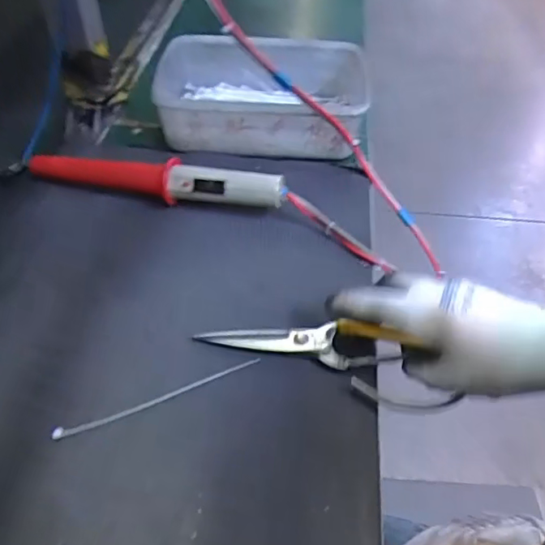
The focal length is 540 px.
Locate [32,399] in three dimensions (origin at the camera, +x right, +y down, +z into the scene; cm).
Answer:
(-16.8, 8.9, 38.0)

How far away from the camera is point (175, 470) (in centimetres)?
35.1

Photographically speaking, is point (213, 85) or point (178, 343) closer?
point (178, 343)

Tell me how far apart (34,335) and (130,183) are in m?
0.183

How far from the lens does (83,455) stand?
35.2cm

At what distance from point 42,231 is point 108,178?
8.2 cm

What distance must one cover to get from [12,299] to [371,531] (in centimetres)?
33.0

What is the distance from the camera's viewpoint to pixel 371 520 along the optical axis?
0.331 meters

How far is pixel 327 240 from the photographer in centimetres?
49.8

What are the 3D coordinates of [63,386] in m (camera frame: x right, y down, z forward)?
(-0.150, 0.082, 0.388)

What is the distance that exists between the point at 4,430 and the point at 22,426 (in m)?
0.011

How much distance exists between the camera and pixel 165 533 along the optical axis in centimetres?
32.2

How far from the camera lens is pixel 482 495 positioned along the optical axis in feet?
3.443

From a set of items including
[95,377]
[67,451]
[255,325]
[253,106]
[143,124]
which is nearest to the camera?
[67,451]

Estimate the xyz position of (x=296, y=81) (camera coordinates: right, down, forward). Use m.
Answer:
(0.032, -0.253, 0.718)

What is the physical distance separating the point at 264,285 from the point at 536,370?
0.737 ft

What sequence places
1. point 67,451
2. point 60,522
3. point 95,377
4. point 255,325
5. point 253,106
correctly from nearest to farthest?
1. point 60,522
2. point 67,451
3. point 95,377
4. point 255,325
5. point 253,106

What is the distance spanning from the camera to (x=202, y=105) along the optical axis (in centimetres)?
54.3

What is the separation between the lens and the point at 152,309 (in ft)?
1.463

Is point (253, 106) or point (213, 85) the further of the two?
point (213, 85)

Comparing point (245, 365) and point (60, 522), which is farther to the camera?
point (245, 365)

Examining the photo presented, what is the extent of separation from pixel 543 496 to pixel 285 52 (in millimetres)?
934

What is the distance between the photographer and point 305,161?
58.3 cm
